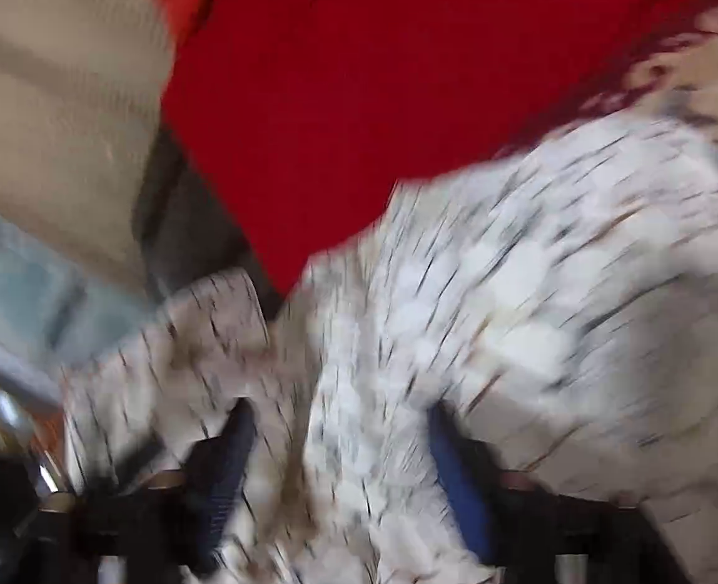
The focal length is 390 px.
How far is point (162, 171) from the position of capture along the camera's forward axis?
86.4cm

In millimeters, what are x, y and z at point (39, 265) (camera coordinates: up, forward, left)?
(112, 1104, 1229)

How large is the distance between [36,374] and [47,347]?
0.113m

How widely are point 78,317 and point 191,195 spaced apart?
0.783 meters

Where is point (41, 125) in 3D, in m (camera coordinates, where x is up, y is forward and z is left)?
(0.560, 0.849, 1.026)

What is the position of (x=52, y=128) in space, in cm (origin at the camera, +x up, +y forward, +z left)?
(54.5, 86.4, 98.0)

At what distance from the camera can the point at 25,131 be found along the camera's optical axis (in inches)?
33.46

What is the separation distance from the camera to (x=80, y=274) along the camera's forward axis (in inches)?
47.78

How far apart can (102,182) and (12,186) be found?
48.8cm

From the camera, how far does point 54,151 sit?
927 millimetres

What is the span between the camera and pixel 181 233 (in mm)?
924

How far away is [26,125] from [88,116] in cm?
29.5

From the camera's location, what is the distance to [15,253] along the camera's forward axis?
1051mm

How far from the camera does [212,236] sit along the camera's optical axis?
0.858 meters

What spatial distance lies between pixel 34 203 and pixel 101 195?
1.217 feet

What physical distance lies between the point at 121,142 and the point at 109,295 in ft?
2.047

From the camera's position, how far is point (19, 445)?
1.057 meters

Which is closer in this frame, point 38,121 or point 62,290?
point 38,121

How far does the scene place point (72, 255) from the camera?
1.213 m
